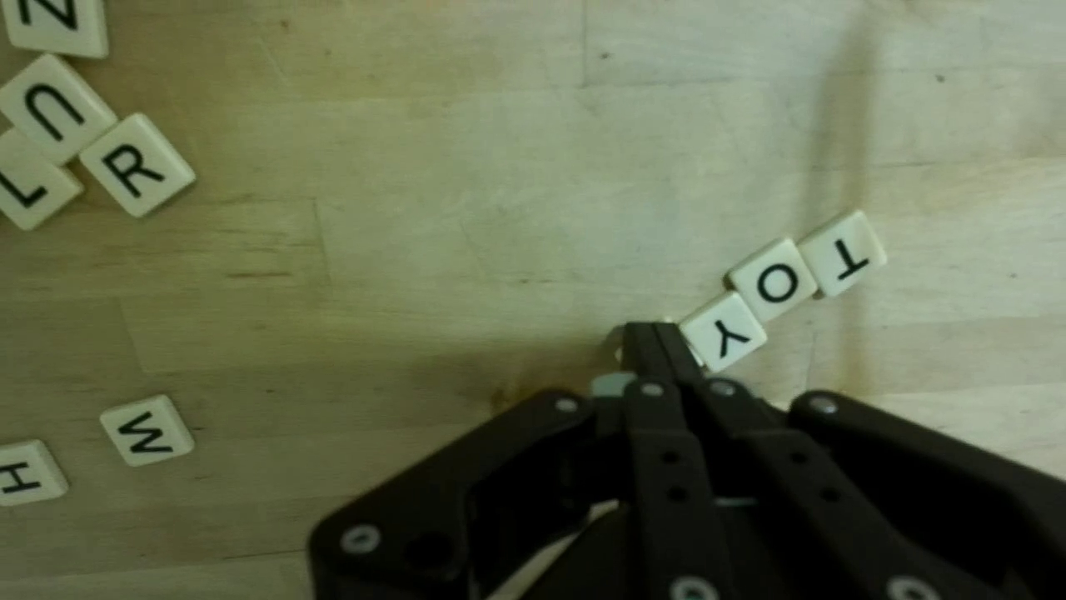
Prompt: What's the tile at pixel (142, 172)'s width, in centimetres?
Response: approx. 1.9 cm

